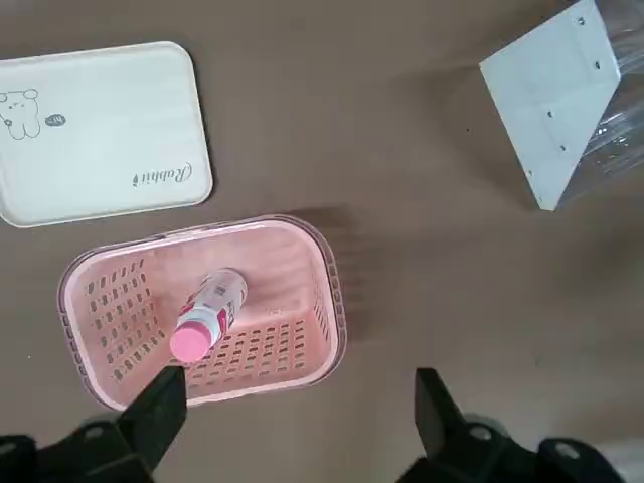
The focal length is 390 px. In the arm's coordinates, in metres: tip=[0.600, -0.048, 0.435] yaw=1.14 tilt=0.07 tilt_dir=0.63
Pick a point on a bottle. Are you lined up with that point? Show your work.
Bottle: pixel (208, 312)
Going straight down, the gripper lands at: (306, 234)
Gap right in the picture ≈ -0.106 m
Gap up in the picture ≈ -0.063 m
Picture right, in the arm's axes = (cos(yaw), sin(yaw)) = (cos(1.14), sin(1.14)) = (0.418, 0.909)
Picture up, in the arm's axes = (-sin(yaw), cos(yaw)) = (-0.909, 0.418)
Move = gap right · picture right + gap up · picture up = -0.106 · (0.418, 0.909) + (-0.063) · (-0.909, 0.418) = (0.013, -0.123) m
Target = tip + move = (0.600, -0.048) + (0.013, -0.123) = (0.613, -0.171) m
Distance to move = √(0.013² + (-0.123)²) = 0.124 m
Lined up (within 0.02 m)? 0.124 ≥ 0.02, so no
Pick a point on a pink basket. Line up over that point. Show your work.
Pink basket: pixel (124, 292)
Going straight down, the gripper lands at: (306, 234)
Gap right in the picture ≈ -0.239 m
Gap up in the picture ≈ -0.064 m
Picture right, in the arm's axes = (cos(yaw), sin(yaw)) = (cos(1.14), sin(1.14)) = (0.418, 0.909)
Picture up, in the arm's axes = (-sin(yaw), cos(yaw)) = (-0.909, 0.418)
Move = gap right · picture right + gap up · picture up = -0.239 · (0.418, 0.909) + (-0.064) · (-0.909, 0.418) = (-0.042, -0.244) m
Target = tip + move = (0.600, -0.048) + (-0.042, -0.244) = (0.558, -0.292) m
Distance to move = √((-0.042)² + (-0.244)²) = 0.248 m
Lined up to begin with (within 0.02 m)? 0.248 ≥ 0.02, so no
